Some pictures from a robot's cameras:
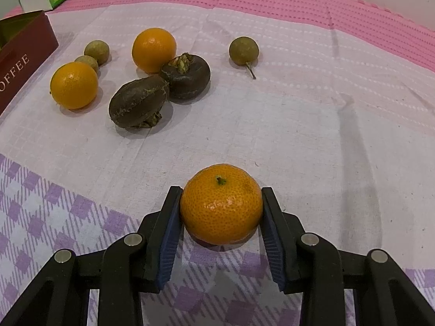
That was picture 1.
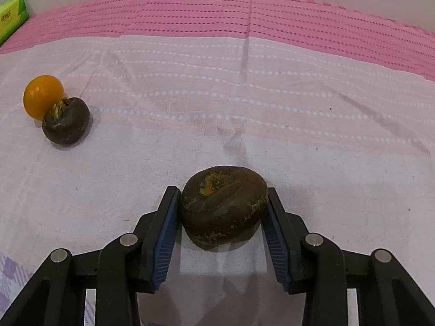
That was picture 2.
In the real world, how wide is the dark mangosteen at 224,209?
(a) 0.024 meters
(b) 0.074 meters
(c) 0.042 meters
(c) 0.042 meters
